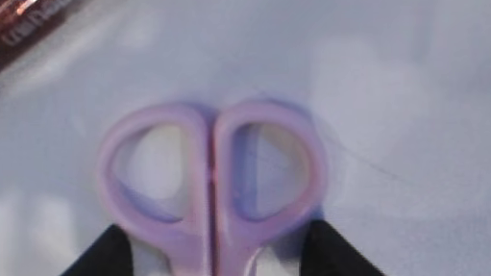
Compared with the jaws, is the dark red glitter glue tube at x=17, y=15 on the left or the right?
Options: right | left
left
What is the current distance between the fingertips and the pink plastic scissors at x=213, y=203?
0.5 in
